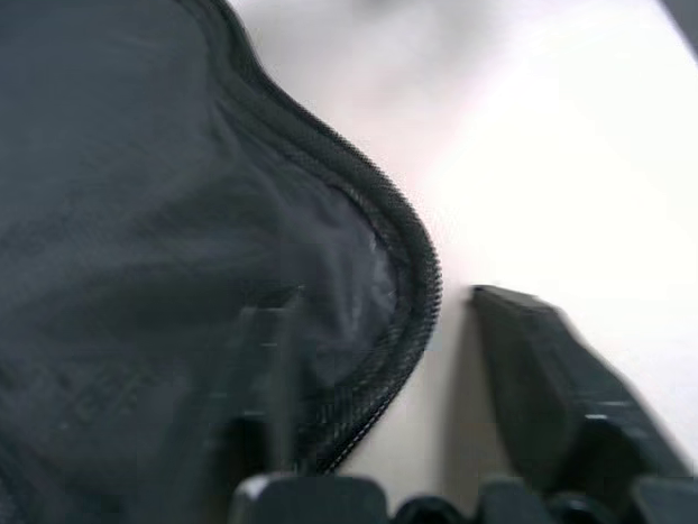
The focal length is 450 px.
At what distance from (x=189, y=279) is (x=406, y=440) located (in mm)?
65

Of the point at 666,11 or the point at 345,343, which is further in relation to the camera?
the point at 666,11

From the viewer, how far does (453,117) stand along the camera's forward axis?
12.5 centimetres

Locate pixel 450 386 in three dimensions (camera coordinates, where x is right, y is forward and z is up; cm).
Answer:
(2.2, 9.6, -2.7)

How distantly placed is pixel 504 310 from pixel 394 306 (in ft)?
0.083

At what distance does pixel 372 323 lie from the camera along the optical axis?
0.332 ft

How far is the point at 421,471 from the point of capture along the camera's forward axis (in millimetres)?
91

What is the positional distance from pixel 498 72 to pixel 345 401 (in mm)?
104

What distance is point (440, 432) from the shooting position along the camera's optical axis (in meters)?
0.093

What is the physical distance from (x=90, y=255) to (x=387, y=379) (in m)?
0.086

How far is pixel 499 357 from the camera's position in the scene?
0.088 metres

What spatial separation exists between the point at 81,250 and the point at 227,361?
0.078m

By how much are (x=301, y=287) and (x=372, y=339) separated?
0.068 ft

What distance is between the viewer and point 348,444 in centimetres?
9.0

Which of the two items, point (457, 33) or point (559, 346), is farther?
point (457, 33)

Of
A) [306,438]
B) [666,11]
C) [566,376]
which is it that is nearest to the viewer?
[566,376]

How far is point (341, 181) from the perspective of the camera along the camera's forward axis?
0.116m

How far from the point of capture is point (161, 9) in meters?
0.169

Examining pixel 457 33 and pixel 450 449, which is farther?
pixel 457 33

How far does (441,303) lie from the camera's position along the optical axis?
10.1cm

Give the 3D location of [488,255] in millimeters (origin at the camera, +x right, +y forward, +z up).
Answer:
(33, 105, 2)

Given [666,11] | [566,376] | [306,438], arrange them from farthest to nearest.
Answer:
1. [666,11]
2. [306,438]
3. [566,376]

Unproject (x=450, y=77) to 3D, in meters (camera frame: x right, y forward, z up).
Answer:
(0.030, 0.132, 0.055)
